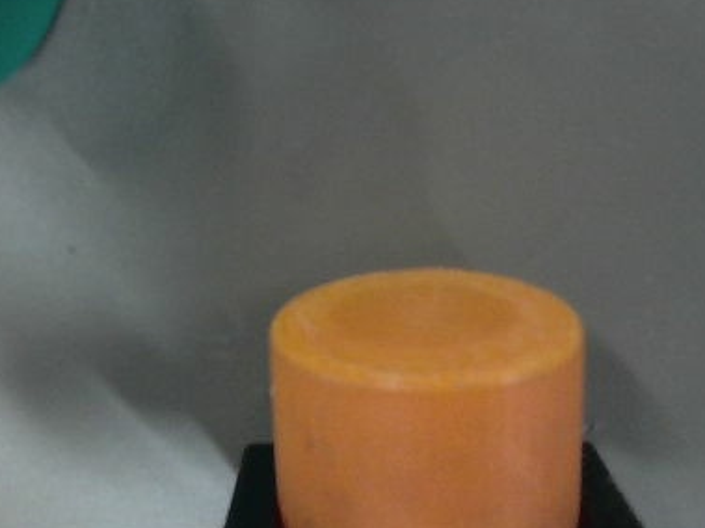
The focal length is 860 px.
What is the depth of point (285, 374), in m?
0.13
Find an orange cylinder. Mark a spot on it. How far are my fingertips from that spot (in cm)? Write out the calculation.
Where the fingertips would meet: at (416, 492), depth ≈ 16.0 cm
Orange cylinder: at (428, 385), depth ≈ 11.6 cm
Forward = object depth - fingertip depth = 11.6 - 16.0 = -4.4 cm
Right of the fingertips ≈ -0.2 cm
Down from the fingertips ≈ -3.0 cm
Distance = √(forward² + right² + down²) = √((-4.4)² + (-0.2)² + (-3.0)²) = 5.3 cm
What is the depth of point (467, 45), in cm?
15.2
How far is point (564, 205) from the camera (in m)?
0.16
